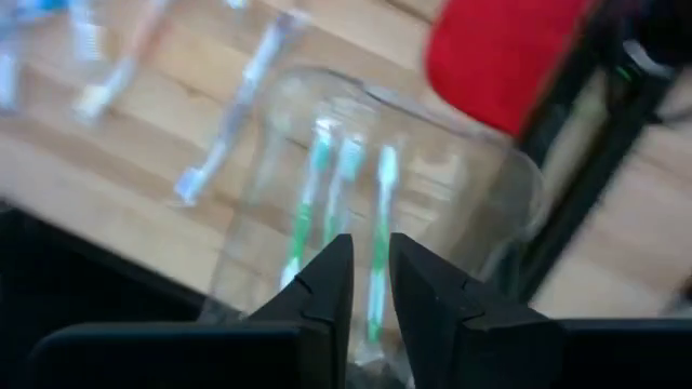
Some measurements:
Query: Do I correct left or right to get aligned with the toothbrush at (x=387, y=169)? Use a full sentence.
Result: Horizontally, the toothbrush at (x=387, y=169) is offset from the gripper to the right.
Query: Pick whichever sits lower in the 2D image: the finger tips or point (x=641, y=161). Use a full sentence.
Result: The finger tips are lower in the 2D image.
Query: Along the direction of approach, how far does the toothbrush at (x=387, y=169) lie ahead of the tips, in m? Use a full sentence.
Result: The forward offset of the toothbrush at (x=387, y=169) from the gripper's fingertips along the gripper's axis is 0.193 metres.
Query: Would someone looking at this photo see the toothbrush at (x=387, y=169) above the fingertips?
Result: Yes.
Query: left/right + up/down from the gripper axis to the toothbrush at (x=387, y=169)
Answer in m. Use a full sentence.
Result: The sideways and vertical offset from the gripper's axis to the toothbrush at (x=387, y=169) is 0.026 metres to the right and 0.032 metres down.
